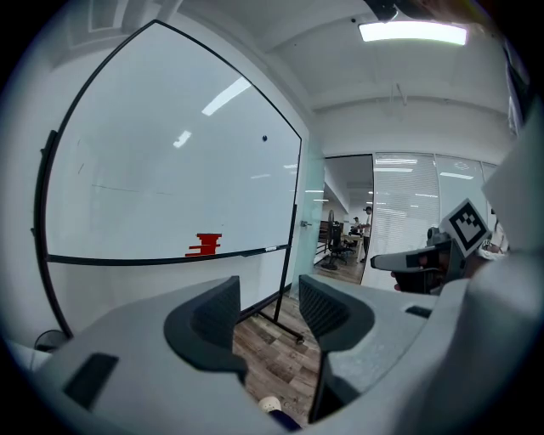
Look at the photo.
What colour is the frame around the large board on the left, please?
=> Black
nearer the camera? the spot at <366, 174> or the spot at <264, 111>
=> It's the spot at <264, 111>.
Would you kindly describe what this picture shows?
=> A fisheye view over a gripper's two dark jaws shows an office with a large board on a stand, a wood-look floor, and an open doorway leading to another room.
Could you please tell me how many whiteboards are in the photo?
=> There is one whiteboard.
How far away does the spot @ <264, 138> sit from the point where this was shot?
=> Somewhere near 64.2 cm.
